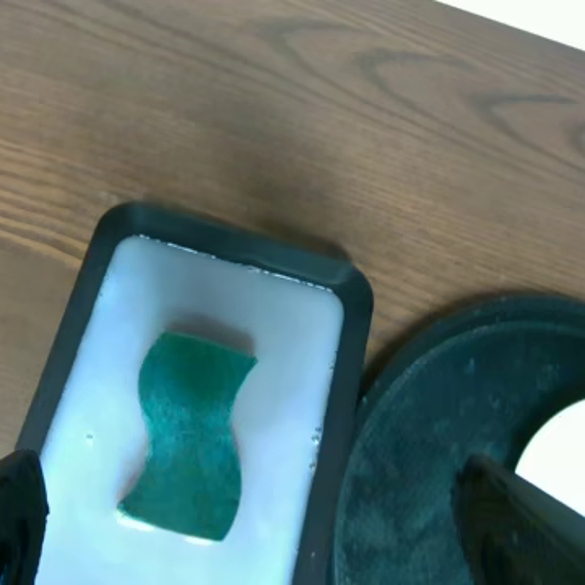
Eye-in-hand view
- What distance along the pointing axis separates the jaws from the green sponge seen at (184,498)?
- about 15.1 cm
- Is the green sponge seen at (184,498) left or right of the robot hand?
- left
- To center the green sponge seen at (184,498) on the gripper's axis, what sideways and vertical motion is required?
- left: 3.8 cm; down: 16.9 cm
